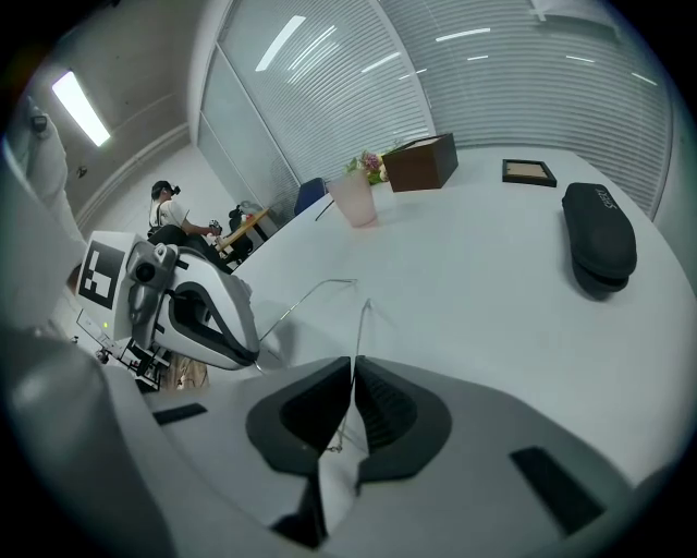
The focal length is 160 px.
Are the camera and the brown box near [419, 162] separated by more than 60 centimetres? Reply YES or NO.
NO

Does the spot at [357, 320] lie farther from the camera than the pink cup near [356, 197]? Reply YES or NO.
NO

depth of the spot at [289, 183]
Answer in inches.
53.8 inches

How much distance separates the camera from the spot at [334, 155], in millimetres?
902 millimetres

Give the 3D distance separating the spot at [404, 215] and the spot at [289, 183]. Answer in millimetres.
1486 millimetres

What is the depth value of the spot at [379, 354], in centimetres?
13.6 centimetres

